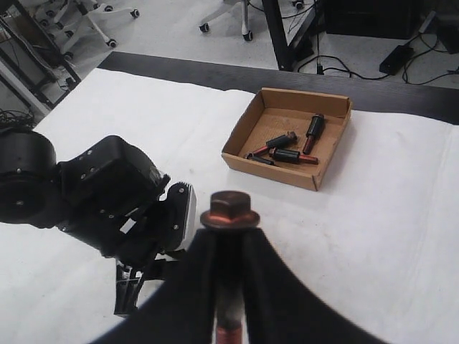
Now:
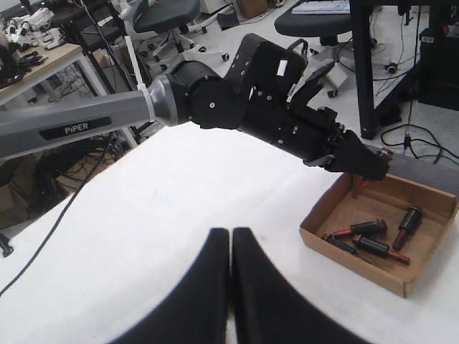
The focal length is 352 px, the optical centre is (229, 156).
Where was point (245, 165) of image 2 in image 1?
[165, 110]
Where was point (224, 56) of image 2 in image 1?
[133, 12]
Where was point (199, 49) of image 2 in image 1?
[105, 9]
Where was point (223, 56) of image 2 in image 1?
[132, 13]
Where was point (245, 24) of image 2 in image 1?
out of view
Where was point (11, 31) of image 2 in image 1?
out of view
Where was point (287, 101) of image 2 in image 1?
moved
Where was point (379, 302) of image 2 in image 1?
[296, 200]
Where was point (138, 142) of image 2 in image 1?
hidden
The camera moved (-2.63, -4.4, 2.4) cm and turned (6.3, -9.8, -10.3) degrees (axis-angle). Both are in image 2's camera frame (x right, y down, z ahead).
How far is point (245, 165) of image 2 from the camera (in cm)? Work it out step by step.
Match in image 1: (165, 110)
Lens distortion: small
With the camera's turn undone = (165, 110) rotated by (-6.3, 9.8, 10.3) degrees = (232, 144)
Disparity in y = 144 - 165 = -21 px
Pixels from centre = 144 - 156 = -12 px
Depth = (focal length * move down - pixels from centre * move ahead) / disparity = (352 * (-4.4) - (-12) * 2.4) / (-21) = (-1548.8 - (-28.8)) / (-21) = -1520 / (-21) = 72.4 cm
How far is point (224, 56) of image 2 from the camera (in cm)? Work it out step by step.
Match in image 1: (133, 12)
Lens distortion: small
With the camera's turn undone = (133, 12) rotated by (-6.3, 9.8, 10.3) degrees = (219, 50)
Disparity in y = 50 - 56 = -6 px, too small to triangulate
Depth by eye ~ 291.0 cm
